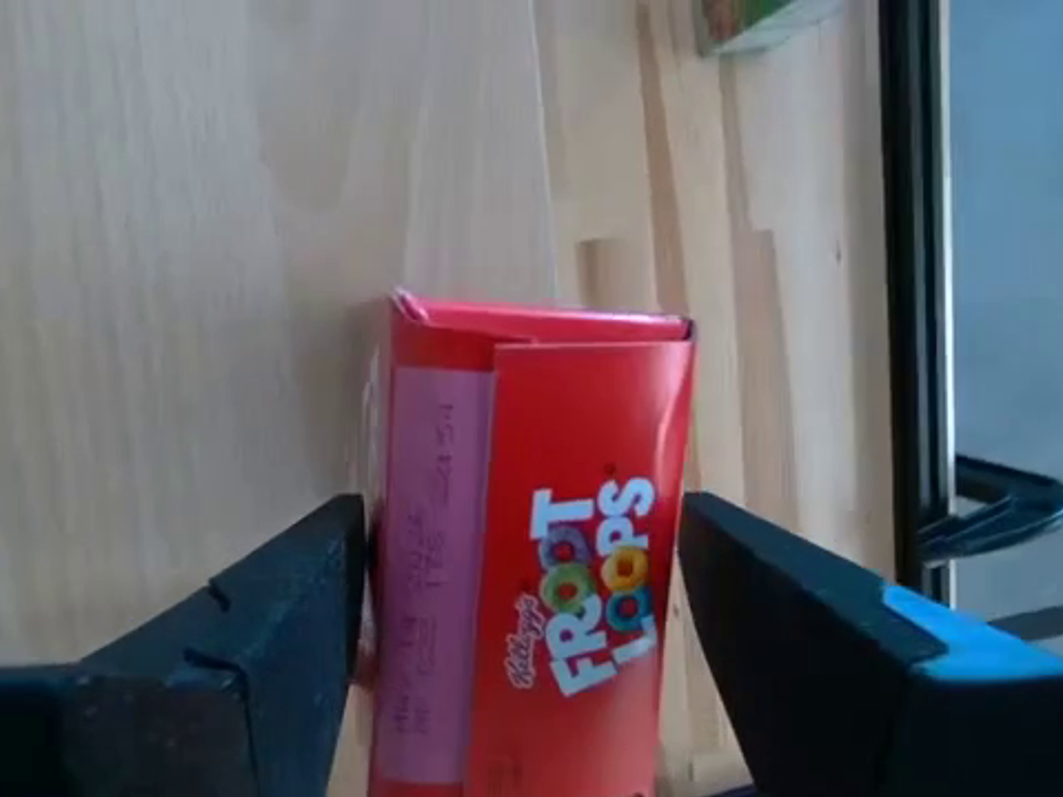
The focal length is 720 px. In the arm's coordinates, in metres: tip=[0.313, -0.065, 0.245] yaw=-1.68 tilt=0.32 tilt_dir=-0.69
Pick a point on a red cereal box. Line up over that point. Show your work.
Red cereal box: at (531, 558)
Spot straight below the gripper: (536, 524)
Offset right in the picture ≈ -0.005 m
Offset up in the picture ≈ 0.000 m
Picture right, in the arm's axes = (cos(yaw), sin(yaw)) = (cos(-1.68), sin(-1.68)) = (-0.109, -0.994)
Picture up, in the arm's axes = (-sin(yaw), cos(yaw)) = (0.994, -0.109)
Move = offset right × picture right + offset up × picture up = -0.005 × (-0.109, -0.994) + 0.000 × (0.994, -0.109) = (0.001, 0.005) m
Target = tip + move = (0.313, -0.065) + (0.001, 0.005) = (0.314, -0.060) m
Length of the move = √(0.001² + 0.005²) = 0.005 m
Lined up to begin with (within 0.02 m)? 0.005 < 0.02, so yes
